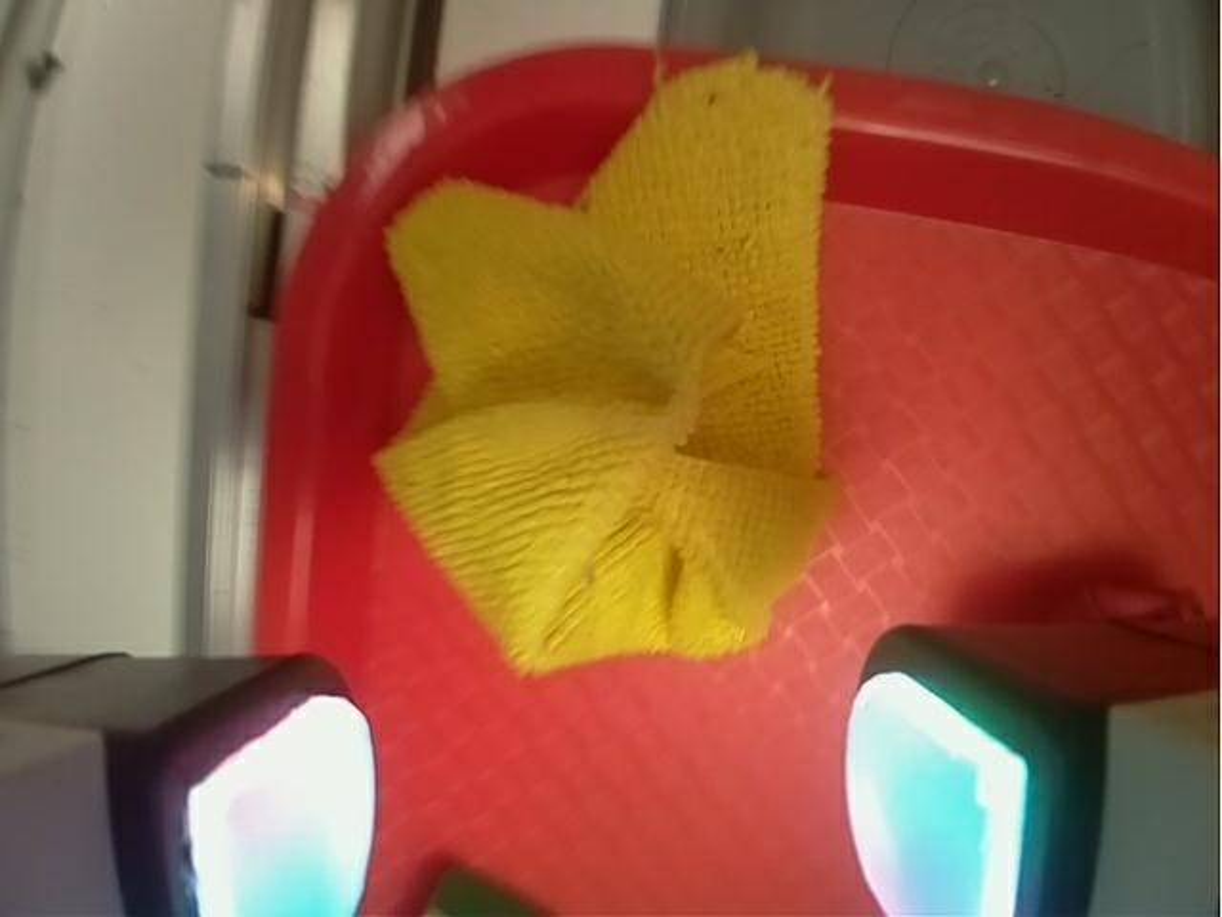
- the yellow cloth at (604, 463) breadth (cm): 7
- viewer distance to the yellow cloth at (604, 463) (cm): 9
